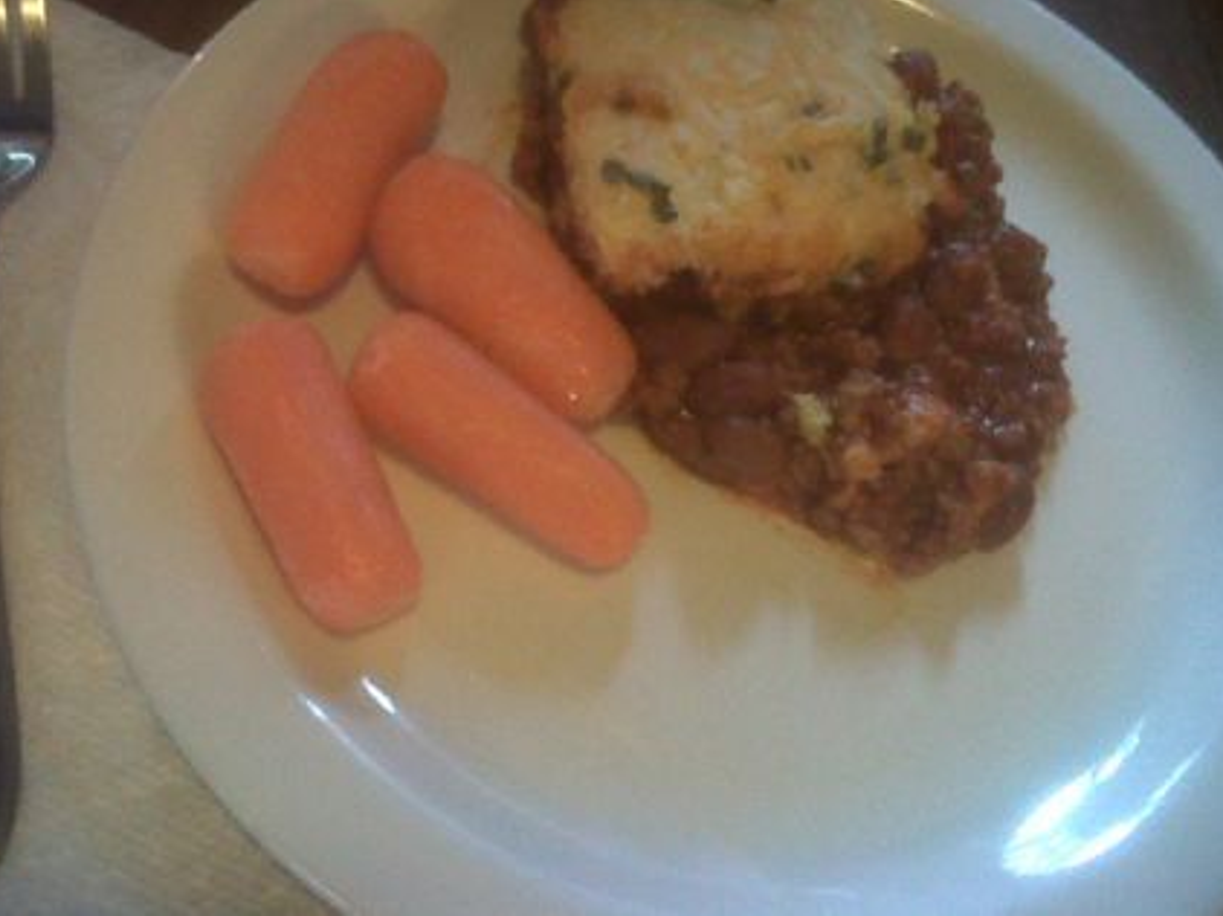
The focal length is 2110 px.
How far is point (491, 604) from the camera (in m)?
0.374
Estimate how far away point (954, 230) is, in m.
0.411
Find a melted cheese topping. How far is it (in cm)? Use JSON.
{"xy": [737, 143], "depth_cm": 39.0}
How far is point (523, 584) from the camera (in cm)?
37.7
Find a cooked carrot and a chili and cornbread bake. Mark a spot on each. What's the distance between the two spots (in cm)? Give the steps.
Cooked carrot: pixel (308, 473), depth ~ 36.3 cm
Chili and cornbread bake: pixel (798, 259), depth ~ 39.0 cm
Difference in the image plane ~ 9.6 cm
Depth difference = 39.0 - 36.3 = 2.7 cm
Distance = sqrt(difference in the image plane**2 + depth difference**2) = sqrt(9.6**2 + 2.7**2) = 10.0 cm
